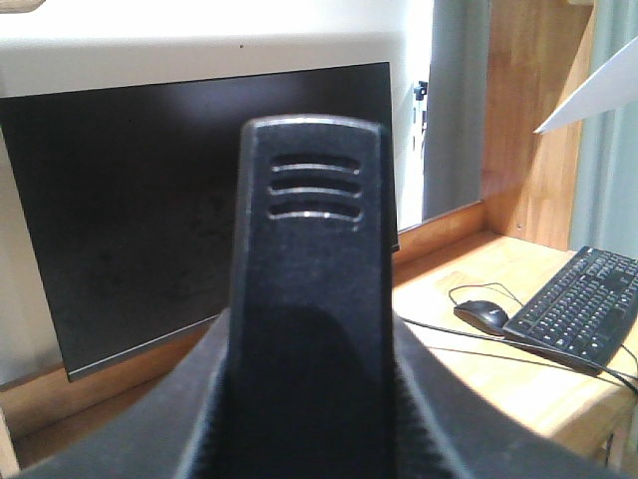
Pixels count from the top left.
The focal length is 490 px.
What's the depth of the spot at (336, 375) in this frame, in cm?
8.4
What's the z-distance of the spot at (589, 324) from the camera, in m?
0.780
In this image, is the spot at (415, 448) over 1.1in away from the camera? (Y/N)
Y.
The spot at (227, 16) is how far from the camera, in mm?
834
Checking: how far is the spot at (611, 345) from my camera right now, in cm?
73.0
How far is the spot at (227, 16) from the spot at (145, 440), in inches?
33.9
